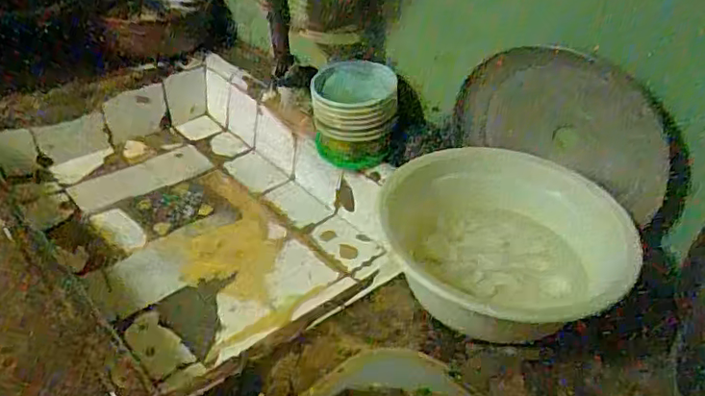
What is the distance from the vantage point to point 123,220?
84.8 centimetres

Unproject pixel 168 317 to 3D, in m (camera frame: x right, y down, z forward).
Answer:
(-0.224, 0.146, 0.714)

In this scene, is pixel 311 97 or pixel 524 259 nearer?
pixel 524 259

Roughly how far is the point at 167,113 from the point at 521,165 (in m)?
0.636

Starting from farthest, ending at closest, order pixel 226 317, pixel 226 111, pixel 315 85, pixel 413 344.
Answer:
pixel 226 111 > pixel 315 85 > pixel 226 317 > pixel 413 344

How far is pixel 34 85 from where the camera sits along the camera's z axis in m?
0.935

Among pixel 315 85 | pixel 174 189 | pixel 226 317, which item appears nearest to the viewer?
pixel 226 317

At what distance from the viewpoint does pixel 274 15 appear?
0.793m

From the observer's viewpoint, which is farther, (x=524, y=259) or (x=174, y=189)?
(x=174, y=189)

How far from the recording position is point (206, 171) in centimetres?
93.1

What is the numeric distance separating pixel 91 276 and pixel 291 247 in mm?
261

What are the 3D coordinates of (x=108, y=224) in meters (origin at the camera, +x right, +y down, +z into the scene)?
(-0.351, 0.038, 0.842)

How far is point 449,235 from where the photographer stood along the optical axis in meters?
0.633

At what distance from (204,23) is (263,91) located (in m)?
0.159

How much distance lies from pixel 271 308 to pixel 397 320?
0.675 feet

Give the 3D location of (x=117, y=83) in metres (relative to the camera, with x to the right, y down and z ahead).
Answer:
(-0.393, -0.192, 0.981)

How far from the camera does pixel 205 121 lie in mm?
1044

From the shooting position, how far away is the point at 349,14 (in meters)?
0.695

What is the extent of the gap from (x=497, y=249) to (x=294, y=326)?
0.781ft

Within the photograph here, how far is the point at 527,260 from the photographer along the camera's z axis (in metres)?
0.631

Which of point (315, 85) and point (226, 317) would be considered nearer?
point (226, 317)

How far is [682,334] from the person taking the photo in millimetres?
487

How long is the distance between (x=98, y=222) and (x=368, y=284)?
442 mm
